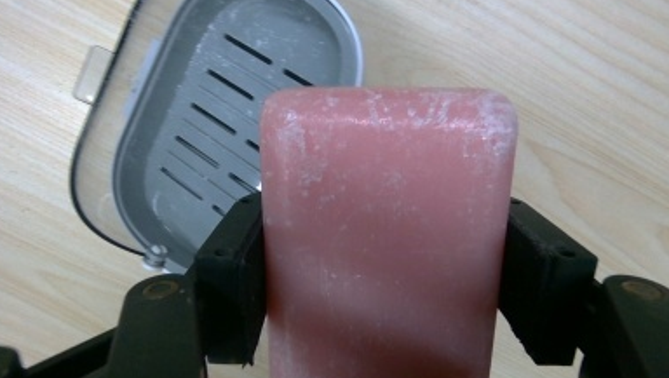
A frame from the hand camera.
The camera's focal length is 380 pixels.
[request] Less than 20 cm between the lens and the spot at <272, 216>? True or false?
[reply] true
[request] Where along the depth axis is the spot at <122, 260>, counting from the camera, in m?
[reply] Roughly 0.212 m.
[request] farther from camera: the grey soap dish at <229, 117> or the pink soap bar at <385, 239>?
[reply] The grey soap dish.
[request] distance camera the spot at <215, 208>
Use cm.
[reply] Depth: 16.7 cm.
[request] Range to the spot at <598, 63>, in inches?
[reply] 7.1 in or so.
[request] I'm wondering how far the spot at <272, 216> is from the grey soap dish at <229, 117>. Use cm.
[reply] It comes to 9.8 cm.
